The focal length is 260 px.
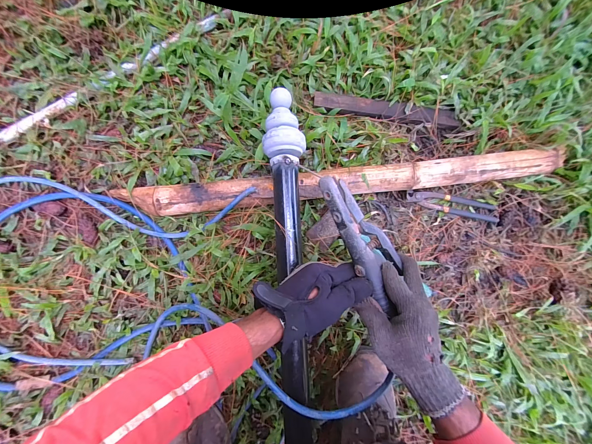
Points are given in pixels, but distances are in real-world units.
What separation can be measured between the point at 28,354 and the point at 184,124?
500 millimetres

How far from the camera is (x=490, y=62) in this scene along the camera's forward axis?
0.544 m

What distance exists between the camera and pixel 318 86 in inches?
21.58

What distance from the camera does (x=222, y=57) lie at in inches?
20.36

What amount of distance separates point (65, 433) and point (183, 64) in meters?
0.568

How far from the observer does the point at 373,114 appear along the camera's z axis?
21.34 inches

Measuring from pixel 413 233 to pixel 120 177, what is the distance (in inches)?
23.50

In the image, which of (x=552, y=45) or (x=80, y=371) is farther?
(x=552, y=45)

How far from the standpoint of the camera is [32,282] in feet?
1.531

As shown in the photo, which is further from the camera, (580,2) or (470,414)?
(580,2)

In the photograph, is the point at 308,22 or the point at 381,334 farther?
the point at 308,22

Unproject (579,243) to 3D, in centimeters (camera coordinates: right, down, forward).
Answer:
(60.2, 4.5, 55.1)

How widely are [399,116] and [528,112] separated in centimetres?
30.3

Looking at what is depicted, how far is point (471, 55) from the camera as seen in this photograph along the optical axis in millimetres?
565

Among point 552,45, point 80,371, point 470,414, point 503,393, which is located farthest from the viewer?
point 552,45

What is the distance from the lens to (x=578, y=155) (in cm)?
55.8

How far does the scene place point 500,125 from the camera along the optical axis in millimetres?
557

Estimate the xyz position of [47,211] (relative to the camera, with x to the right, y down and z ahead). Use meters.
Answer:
(-0.461, -0.020, 0.481)

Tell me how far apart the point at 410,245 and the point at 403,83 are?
32.7cm

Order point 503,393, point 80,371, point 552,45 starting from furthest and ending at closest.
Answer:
point 552,45 > point 503,393 > point 80,371

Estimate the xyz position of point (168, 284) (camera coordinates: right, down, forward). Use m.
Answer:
(-0.242, 0.120, 0.493)

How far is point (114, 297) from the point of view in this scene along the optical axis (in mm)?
476

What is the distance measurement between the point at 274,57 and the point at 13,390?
782mm
